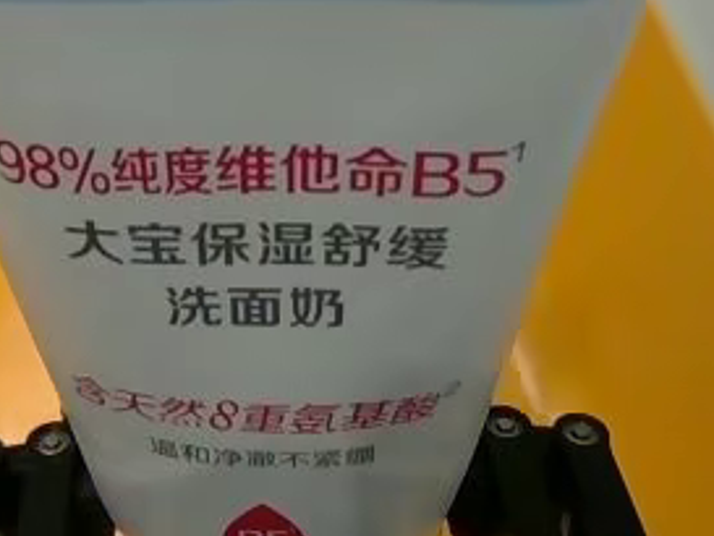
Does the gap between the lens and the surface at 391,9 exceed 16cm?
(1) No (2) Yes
1
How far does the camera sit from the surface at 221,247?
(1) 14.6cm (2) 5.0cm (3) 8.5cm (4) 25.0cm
3
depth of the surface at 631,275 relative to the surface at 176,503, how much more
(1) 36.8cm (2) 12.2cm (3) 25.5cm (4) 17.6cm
2
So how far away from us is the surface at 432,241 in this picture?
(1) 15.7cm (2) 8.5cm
2
